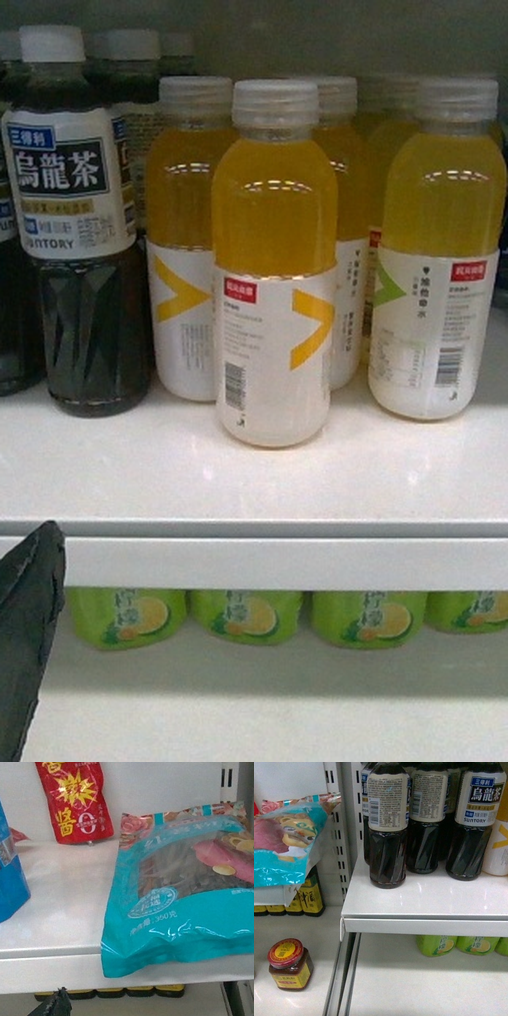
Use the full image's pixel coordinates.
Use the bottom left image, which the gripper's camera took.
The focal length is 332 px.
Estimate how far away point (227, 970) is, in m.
0.256
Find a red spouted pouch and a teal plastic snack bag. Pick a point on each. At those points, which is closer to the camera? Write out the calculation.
Red spouted pouch: pixel (72, 790), depth ≈ 49.9 cm
Teal plastic snack bag: pixel (233, 889), depth ≈ 25.8 cm
Comparison: 25.8 < 49.9
Closer: teal plastic snack bag
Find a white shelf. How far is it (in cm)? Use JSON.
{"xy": [52, 947], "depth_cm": 26.3}
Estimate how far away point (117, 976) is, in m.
0.235
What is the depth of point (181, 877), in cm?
29.5
